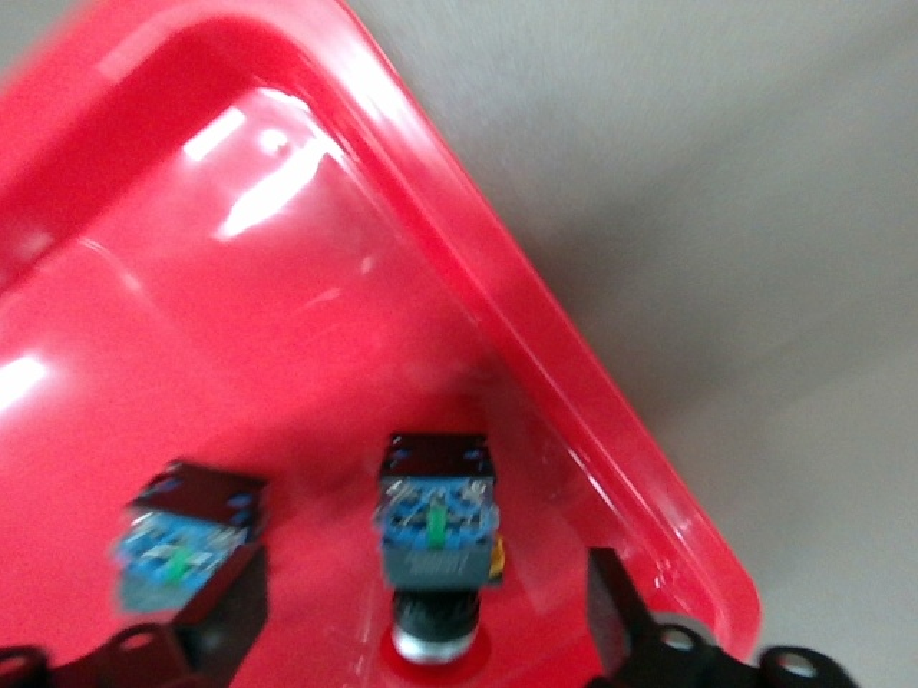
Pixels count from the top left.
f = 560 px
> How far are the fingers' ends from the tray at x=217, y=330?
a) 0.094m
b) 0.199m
a) 0.094m
